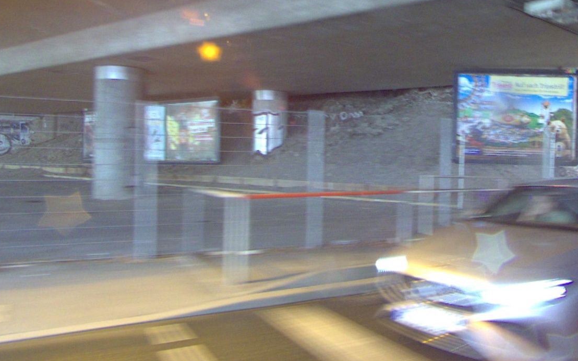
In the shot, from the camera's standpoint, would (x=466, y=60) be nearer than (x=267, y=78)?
Yes

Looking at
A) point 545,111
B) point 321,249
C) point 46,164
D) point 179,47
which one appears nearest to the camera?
point 321,249

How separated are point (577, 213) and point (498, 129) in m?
10.3

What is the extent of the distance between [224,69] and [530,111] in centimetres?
1028

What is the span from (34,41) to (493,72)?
50.1 ft

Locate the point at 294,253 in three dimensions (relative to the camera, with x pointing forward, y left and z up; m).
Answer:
(7.64, -0.10, -1.03)

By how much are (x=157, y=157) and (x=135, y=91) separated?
8.67 metres

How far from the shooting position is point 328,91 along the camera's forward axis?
2323 cm

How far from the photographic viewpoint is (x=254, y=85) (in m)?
22.1

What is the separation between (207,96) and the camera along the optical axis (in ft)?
77.3

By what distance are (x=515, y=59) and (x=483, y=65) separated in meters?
1.17

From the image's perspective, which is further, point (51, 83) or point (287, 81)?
point (51, 83)

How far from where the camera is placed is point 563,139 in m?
15.4

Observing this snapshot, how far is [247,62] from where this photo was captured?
16191 mm

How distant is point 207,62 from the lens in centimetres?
1667

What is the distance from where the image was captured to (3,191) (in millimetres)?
19996

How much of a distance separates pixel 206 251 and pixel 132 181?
1086cm

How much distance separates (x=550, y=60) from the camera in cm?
1462

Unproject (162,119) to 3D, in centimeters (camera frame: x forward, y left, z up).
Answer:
(2573, 611, 287)

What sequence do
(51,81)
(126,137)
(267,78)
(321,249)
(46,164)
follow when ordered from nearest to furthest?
(321,249)
(126,137)
(267,78)
(51,81)
(46,164)

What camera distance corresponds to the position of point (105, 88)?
1737cm

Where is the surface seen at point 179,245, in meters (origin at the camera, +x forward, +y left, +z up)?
(8.44, 1.73, -1.00)
